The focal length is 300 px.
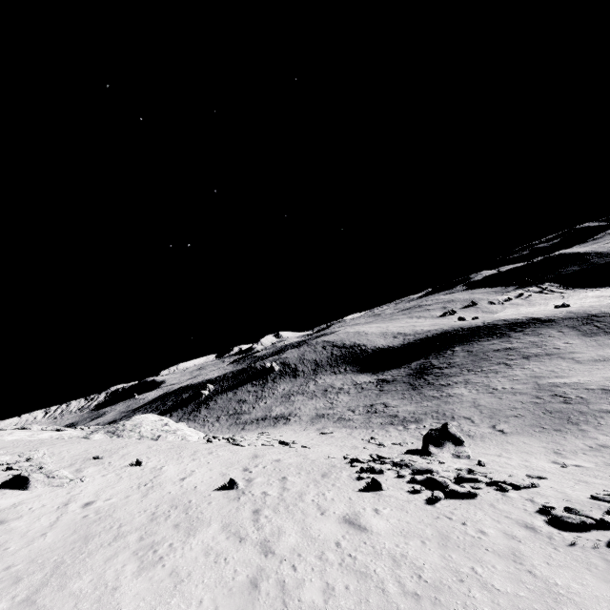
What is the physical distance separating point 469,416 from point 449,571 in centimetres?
2732

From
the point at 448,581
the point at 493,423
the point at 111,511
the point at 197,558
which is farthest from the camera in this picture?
the point at 493,423

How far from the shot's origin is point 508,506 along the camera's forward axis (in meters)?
11.6

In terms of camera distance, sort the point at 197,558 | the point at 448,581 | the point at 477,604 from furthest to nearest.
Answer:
the point at 197,558 > the point at 448,581 > the point at 477,604

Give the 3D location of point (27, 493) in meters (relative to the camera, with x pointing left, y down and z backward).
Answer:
(13.07, 8.85, -14.34)

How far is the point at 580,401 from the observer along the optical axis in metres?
27.3

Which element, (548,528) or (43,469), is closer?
(548,528)

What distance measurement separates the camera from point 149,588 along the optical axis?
8.12 m

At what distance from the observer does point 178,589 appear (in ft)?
26.3

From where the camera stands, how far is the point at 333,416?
2034 inches

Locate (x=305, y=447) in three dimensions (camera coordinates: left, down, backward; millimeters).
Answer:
(-42, 12483, -26719)

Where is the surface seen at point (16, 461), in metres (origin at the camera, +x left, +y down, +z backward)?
(17.77, 9.66, -18.80)

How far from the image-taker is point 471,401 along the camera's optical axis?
3559cm

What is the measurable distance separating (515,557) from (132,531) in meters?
12.4

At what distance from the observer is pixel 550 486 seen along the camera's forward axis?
14.2 meters

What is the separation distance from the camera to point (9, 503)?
13.2 meters

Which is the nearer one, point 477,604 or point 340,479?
point 477,604

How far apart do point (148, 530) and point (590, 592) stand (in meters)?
13.0

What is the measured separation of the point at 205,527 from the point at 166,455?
11.9 meters

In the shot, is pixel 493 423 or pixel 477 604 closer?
pixel 477 604

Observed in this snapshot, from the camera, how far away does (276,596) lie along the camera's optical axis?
7.64 m

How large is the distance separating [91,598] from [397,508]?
32.6 feet

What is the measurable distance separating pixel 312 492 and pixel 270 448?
12234 mm
